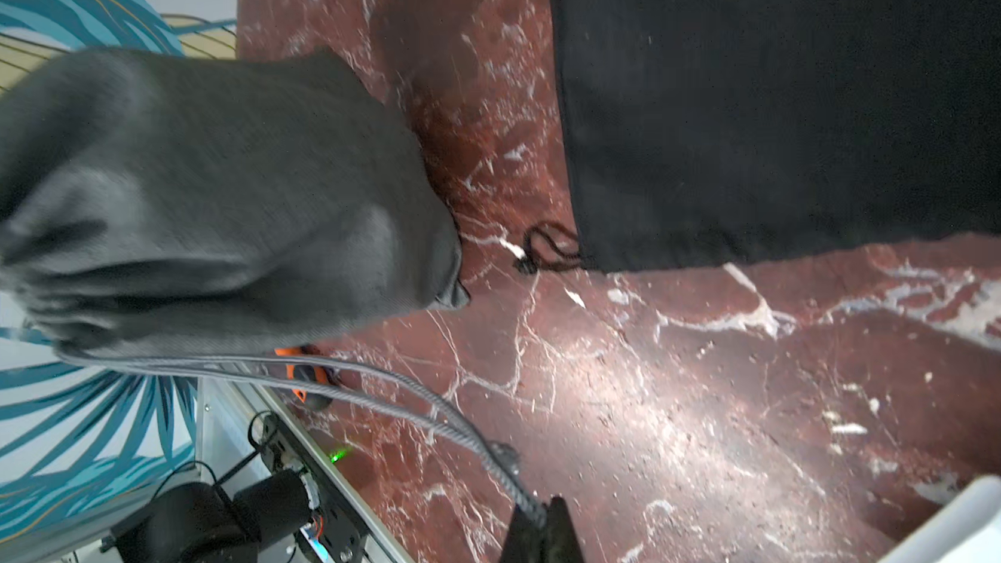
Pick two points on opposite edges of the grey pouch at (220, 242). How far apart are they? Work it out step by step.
Real size ~ 11.6 cm
Opposite edges: (220, 61), (220, 352)
Size in pixels = 352 - 61 = 291 px
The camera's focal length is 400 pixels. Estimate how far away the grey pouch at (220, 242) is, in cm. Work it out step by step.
Depth = focal length * real size / size in pixels = 400 * 11.6 / 291 = 15.9 cm
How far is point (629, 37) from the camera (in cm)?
19.6
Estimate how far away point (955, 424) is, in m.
0.159
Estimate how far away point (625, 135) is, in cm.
20.3
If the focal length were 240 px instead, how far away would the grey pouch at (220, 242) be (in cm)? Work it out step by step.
Depth = focal length * real size / size in pixels = 240 * 11.6 / 291 = 9.6 cm
